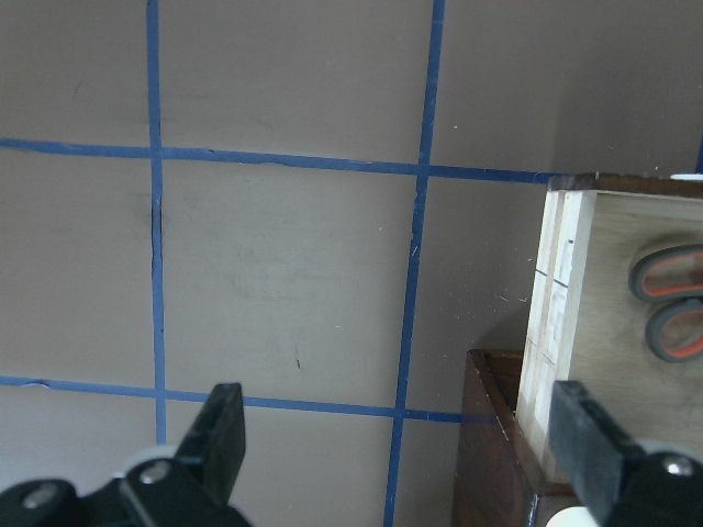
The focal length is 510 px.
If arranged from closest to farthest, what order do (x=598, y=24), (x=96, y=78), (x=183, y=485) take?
(x=183, y=485) → (x=598, y=24) → (x=96, y=78)

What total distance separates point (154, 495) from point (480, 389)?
36.4 cm

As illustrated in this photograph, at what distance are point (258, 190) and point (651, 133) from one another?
0.346 m

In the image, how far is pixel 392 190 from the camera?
45.9cm

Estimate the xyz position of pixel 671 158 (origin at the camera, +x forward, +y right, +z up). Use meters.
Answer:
(0.442, 0.269, 0.090)

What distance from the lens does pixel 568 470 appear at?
0.130 meters

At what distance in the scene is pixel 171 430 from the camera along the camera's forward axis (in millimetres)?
523

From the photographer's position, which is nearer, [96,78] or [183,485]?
[183,485]

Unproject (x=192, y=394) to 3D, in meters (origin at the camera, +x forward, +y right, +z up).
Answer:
(0.512, -0.167, -0.132)

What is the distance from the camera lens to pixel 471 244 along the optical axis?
46.7 centimetres

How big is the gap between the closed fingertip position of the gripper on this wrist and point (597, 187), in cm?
17.8

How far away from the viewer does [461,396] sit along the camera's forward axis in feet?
1.642

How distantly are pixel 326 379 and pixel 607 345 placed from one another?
0.849ft

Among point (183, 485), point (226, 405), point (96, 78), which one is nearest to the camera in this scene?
point (183, 485)

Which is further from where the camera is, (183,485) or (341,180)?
(341,180)

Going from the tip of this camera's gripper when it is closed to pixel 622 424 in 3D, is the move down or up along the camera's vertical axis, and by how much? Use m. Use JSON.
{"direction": "down", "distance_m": 0.075}

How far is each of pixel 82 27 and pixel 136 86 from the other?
0.212ft

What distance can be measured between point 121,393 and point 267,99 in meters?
0.325

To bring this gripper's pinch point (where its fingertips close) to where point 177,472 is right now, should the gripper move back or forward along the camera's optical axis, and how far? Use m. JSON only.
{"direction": "back", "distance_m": 0.060}

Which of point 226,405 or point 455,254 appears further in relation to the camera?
point 455,254

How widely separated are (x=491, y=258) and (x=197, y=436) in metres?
0.390

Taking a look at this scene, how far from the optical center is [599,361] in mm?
353

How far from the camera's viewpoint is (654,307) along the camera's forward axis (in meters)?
0.347

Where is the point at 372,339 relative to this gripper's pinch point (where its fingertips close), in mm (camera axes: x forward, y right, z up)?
(332, 1, -35)

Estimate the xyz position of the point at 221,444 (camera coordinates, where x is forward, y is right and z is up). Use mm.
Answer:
(122, -33, -43)

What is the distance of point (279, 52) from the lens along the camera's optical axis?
437 millimetres

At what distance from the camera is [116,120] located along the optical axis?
45.6 centimetres
